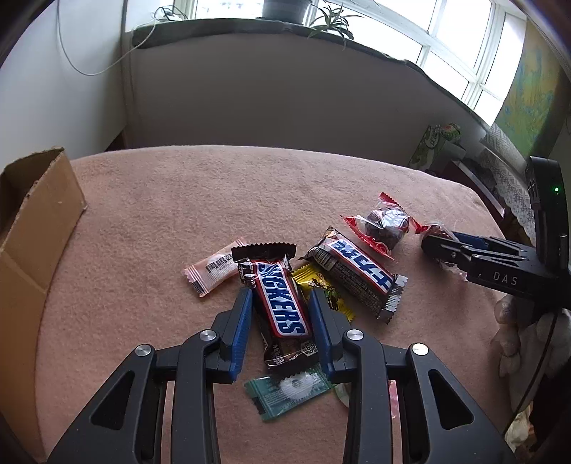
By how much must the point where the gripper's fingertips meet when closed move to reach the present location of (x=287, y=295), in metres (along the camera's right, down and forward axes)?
(0.004, -0.002, -0.011)

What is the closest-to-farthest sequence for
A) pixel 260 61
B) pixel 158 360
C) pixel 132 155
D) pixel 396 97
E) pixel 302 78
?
pixel 158 360
pixel 132 155
pixel 260 61
pixel 302 78
pixel 396 97

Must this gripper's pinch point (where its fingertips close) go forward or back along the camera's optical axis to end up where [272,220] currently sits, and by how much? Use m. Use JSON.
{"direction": "forward", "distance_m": 0.045}

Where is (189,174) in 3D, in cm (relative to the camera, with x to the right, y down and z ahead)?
(-8.8, -6.0, 19.3)

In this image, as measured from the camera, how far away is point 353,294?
0.463 ft

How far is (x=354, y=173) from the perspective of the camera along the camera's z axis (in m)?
0.246

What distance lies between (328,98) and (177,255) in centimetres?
65.3

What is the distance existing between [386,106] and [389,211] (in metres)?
0.670

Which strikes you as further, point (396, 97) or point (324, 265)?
point (396, 97)

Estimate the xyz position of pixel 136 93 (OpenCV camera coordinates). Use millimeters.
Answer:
(-430, -427, 439)

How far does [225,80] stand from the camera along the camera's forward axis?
48.2 cm

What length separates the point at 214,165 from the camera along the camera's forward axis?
0.679 ft

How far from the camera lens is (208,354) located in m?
0.070

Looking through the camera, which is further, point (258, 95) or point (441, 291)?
point (258, 95)

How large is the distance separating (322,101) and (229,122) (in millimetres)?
295

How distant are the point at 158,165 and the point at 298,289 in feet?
0.610

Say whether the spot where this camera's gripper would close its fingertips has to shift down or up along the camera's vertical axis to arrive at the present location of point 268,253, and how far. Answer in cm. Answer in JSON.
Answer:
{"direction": "up", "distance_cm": 2.5}

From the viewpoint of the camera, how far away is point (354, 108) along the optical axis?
1.992ft

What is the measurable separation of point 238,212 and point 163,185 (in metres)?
0.080

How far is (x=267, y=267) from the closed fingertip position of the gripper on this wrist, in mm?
19

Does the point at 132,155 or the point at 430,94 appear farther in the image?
the point at 430,94

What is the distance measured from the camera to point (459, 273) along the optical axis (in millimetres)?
181

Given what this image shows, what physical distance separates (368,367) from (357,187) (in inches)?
8.07

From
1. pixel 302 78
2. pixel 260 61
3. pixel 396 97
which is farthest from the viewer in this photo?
pixel 396 97

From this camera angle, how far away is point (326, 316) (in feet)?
0.299

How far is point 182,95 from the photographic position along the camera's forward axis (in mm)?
490

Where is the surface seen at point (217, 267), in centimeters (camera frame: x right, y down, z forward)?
(-4.1, 1.9, 13.6)
